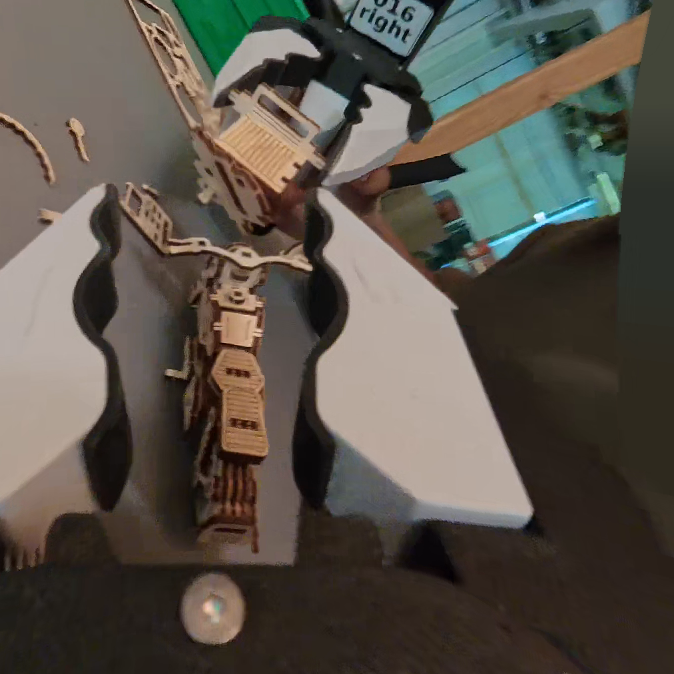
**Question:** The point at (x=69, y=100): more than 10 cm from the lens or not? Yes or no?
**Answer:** Yes.

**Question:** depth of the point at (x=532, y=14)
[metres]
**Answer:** 4.797

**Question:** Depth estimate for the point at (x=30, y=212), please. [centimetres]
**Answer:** 16.3

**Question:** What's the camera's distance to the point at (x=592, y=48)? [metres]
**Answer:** 2.628

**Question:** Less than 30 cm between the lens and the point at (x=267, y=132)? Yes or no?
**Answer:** Yes.

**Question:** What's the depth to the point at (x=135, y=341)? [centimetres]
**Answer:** 20.0

